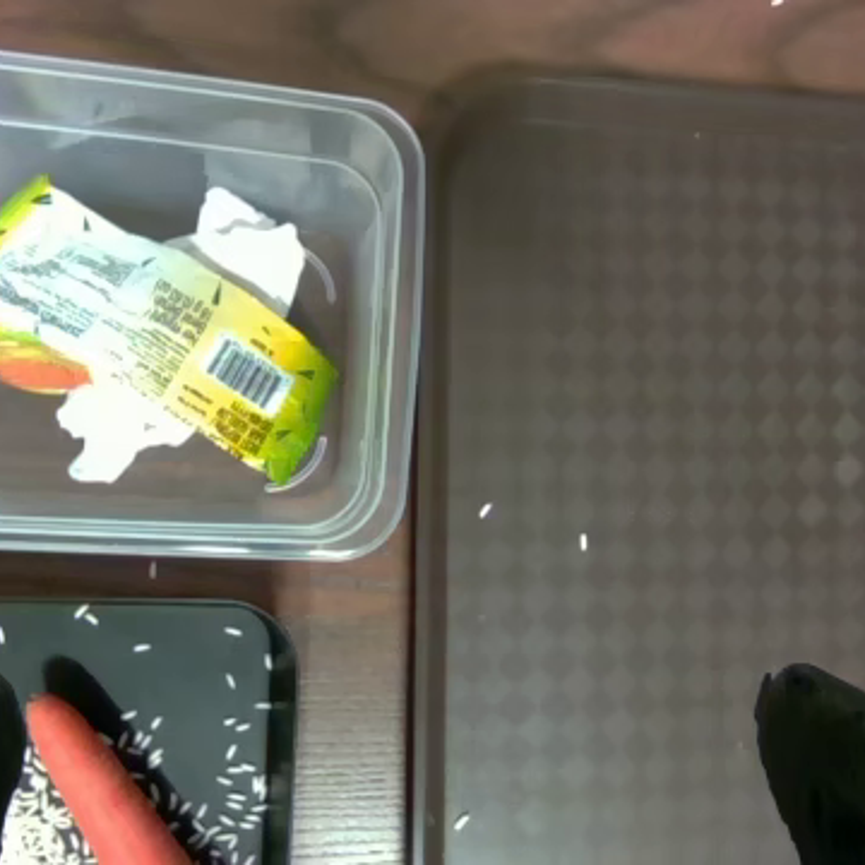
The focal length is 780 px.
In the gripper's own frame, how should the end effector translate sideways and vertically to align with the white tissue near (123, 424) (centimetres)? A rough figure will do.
Left: 10 cm and down: 5 cm
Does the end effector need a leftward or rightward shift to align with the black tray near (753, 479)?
Right
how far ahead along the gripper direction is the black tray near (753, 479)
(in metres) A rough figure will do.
About 0.22 m
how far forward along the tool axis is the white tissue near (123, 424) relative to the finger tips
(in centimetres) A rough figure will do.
About 19 cm
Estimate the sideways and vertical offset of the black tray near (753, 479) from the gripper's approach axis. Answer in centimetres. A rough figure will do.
Right: 16 cm and down: 9 cm
